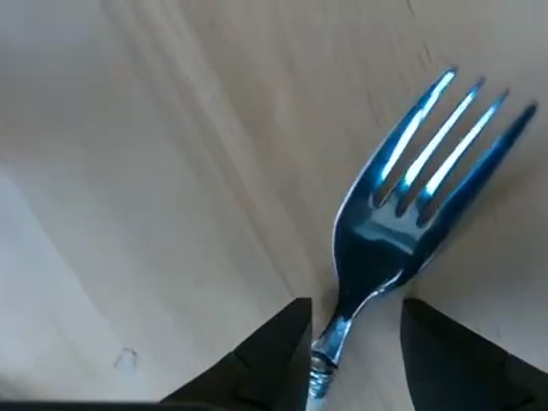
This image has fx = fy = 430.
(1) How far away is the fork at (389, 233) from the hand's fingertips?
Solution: ~27 mm
